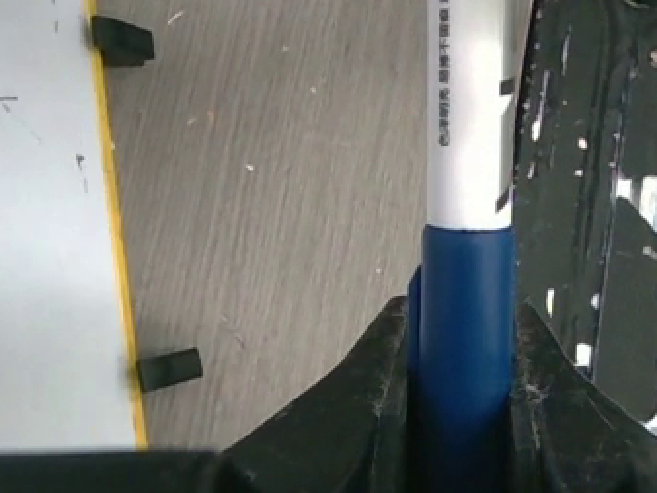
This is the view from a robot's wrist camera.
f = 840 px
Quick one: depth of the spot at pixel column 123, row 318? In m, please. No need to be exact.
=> Close to 0.36 metres.
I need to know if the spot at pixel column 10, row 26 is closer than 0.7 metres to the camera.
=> yes
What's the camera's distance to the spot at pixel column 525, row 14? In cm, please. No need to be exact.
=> Approximately 45 centimetres.
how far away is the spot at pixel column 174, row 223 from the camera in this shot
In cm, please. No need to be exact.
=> Depth: 39 centimetres.
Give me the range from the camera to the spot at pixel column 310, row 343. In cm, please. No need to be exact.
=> It's roughly 40 centimetres from the lens.
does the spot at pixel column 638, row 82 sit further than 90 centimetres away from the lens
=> no
